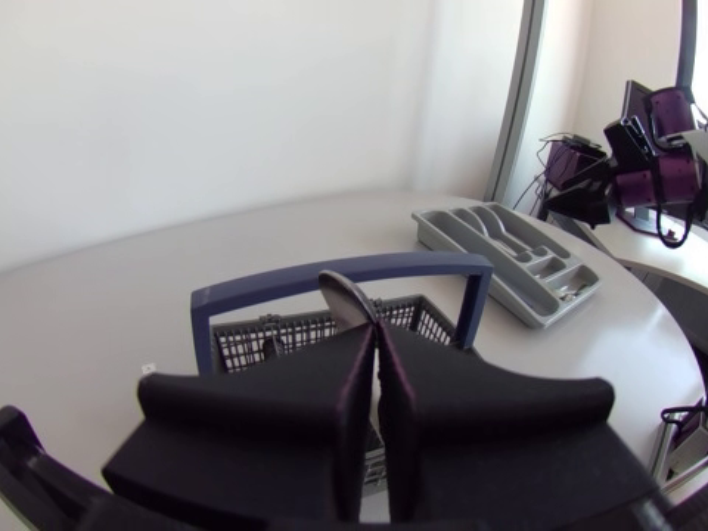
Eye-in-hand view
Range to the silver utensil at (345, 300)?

~114 millimeters

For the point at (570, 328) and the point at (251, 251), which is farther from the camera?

The point at (251, 251)

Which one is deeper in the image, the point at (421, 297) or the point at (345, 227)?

The point at (345, 227)

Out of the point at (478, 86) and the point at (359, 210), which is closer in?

The point at (359, 210)

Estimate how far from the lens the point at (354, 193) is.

~900 millimeters

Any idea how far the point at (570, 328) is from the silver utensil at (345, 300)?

~537 millimeters

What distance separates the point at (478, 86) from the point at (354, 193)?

~637 millimeters

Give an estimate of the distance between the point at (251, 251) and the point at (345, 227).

~217 millimeters

